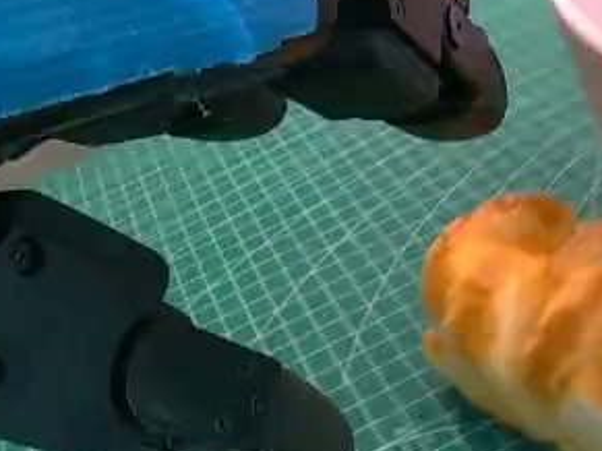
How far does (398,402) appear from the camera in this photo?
0.230m

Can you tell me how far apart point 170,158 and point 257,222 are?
0.086 metres

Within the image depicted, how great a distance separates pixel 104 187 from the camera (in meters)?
0.391

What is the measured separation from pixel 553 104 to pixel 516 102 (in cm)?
1.6

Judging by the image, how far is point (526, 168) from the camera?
0.303 metres

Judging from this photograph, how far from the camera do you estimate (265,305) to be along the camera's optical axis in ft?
0.934

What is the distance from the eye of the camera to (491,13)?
0.416m

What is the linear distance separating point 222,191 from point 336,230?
0.226 feet

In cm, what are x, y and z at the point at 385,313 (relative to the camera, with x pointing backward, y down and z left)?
(-26.2, 2.9, -2.8)

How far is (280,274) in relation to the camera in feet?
0.973

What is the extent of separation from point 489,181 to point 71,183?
0.209 m

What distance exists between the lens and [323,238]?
1.000 feet

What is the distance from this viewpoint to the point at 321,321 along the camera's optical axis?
269 mm

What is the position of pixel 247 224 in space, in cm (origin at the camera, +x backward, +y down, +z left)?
(-32.8, 0.0, 2.1)

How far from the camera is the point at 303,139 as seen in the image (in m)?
0.370

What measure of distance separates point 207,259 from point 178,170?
3.04 inches

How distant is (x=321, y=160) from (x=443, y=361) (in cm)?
15.5

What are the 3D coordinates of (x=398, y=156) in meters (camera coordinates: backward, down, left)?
(-0.335, -0.028, -0.040)
